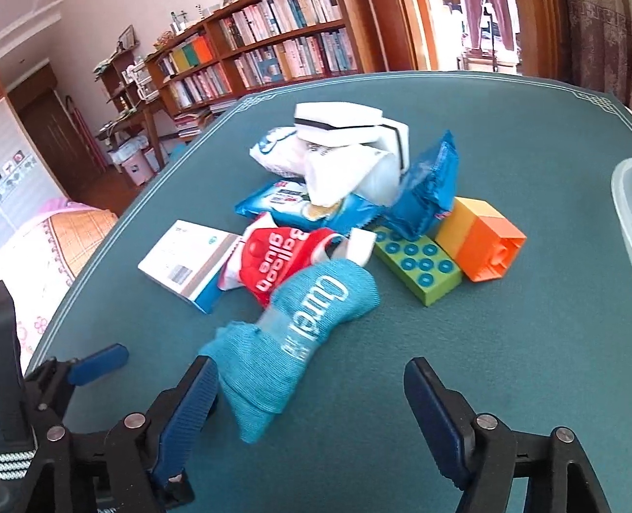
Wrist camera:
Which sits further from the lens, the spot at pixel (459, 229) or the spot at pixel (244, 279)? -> the spot at pixel (244, 279)
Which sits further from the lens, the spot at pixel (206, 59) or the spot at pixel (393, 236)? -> the spot at pixel (206, 59)
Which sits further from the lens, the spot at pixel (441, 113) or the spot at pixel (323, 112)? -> the spot at pixel (441, 113)
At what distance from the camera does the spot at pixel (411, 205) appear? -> ~6.3 inches
